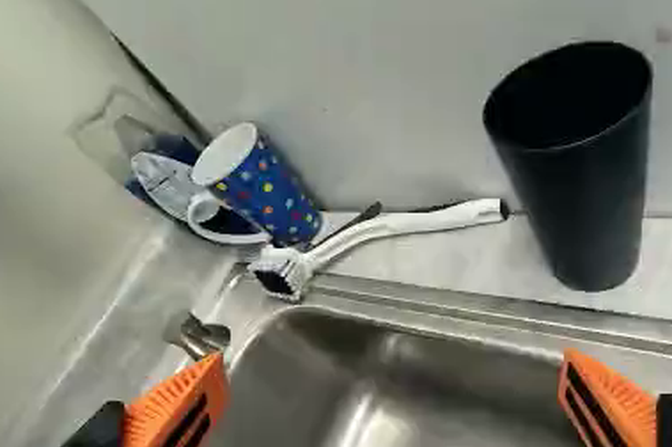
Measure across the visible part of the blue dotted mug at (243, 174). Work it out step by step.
Actual size: about 14.4 cm
Edge pixels: (199, 156), (317, 206)
Size in the image = sqrt((317 - 199)^2 + (206 - 156)^2) = 128 px
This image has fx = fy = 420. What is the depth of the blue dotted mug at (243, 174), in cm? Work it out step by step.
Distance = focal length * actual size / size in the image = 420 * 14.4 / 128 = 47.2 cm
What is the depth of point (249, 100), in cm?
44.4
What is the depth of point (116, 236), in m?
0.516
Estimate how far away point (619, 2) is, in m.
0.229
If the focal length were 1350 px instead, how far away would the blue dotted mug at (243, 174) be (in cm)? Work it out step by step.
Distance = focal length * actual size / size in the image = 1350 * 14.4 / 128 = 151.9 cm
